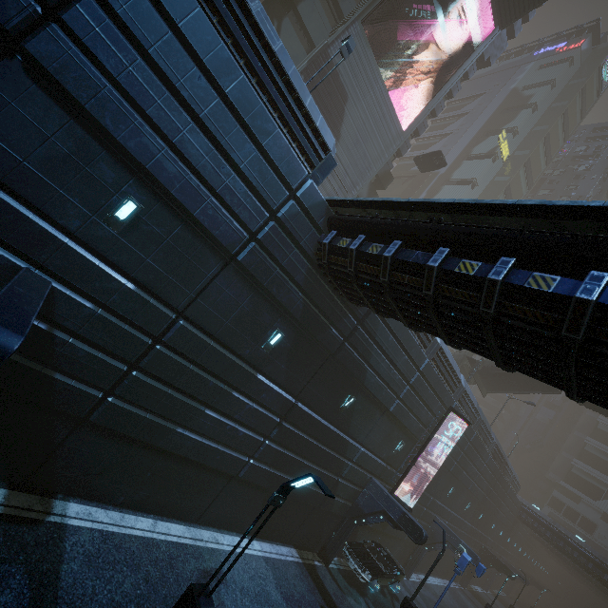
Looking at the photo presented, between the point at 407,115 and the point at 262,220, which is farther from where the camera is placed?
the point at 407,115

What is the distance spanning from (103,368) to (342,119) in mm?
22207

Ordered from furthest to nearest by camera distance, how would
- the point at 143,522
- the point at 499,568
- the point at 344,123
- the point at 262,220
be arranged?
the point at 499,568 > the point at 344,123 > the point at 143,522 > the point at 262,220

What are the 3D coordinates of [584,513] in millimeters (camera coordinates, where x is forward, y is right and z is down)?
(63312, 58465, 43626)

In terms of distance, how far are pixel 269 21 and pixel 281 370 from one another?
36.4ft

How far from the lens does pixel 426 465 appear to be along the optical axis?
21156mm

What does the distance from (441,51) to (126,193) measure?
43793mm

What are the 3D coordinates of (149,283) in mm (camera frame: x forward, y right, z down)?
(8289, -4209, -557)

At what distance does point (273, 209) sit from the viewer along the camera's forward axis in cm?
938

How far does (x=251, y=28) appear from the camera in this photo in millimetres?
8195

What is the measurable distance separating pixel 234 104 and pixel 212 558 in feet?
47.7

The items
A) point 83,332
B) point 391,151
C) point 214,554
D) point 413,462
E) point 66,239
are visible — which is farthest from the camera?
point 391,151

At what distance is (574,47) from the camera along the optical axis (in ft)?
172

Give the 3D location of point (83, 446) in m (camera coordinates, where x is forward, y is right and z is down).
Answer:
(8.58, -6.23, 4.01)

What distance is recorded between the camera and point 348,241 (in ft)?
30.8

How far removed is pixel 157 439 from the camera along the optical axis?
374 inches

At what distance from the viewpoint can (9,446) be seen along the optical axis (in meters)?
7.64

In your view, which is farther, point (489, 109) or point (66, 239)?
point (489, 109)

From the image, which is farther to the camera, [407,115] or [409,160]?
[409,160]

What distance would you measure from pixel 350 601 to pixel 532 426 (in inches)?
3138

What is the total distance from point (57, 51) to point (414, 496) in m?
26.8

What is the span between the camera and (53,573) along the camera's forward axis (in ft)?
22.7

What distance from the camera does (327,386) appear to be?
13.3m
